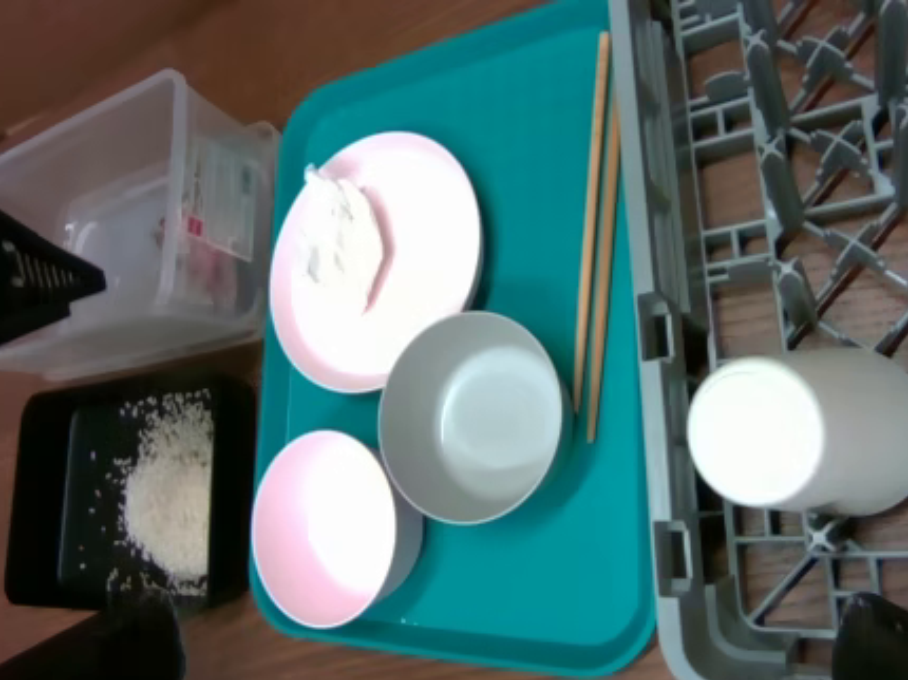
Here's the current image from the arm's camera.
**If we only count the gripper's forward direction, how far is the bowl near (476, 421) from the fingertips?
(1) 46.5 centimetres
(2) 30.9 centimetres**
(2) 30.9 centimetres

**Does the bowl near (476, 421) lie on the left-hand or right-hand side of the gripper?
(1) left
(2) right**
(1) left

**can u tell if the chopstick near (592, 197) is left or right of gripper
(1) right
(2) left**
(1) right

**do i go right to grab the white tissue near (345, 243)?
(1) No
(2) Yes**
(1) No

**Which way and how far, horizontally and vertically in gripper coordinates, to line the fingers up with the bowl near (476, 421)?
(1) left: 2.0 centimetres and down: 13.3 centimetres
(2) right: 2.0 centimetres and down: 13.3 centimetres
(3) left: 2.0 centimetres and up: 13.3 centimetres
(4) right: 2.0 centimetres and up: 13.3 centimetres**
(1) left: 2.0 centimetres and down: 13.3 centimetres

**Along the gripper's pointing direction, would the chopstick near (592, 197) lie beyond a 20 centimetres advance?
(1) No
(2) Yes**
(2) Yes

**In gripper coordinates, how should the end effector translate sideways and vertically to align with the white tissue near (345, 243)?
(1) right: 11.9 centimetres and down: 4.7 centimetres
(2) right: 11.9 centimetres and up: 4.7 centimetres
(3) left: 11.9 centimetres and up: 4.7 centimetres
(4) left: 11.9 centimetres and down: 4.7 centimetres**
(4) left: 11.9 centimetres and down: 4.7 centimetres

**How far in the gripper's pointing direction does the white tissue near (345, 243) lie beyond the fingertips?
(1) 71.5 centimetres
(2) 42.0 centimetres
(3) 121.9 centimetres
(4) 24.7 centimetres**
(2) 42.0 centimetres

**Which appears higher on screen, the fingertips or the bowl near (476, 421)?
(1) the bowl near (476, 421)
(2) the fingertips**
(1) the bowl near (476, 421)

